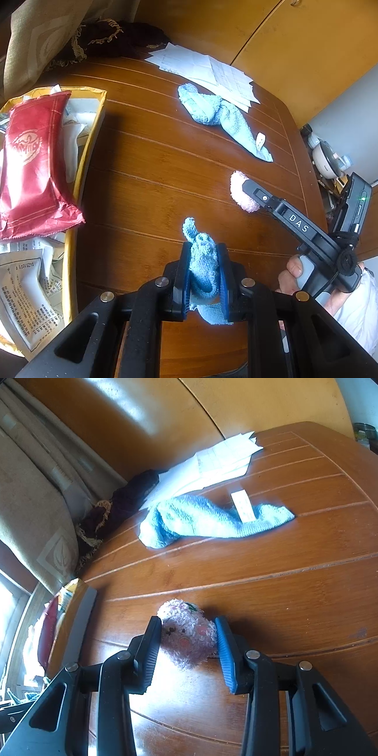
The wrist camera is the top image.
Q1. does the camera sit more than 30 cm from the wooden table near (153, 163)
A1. no

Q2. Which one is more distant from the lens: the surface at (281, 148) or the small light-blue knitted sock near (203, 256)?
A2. the surface at (281, 148)

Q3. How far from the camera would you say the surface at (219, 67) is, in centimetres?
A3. about 47.3 cm

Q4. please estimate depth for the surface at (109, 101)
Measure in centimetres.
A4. about 24.9 cm

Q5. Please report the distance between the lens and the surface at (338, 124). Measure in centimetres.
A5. about 110.4 cm

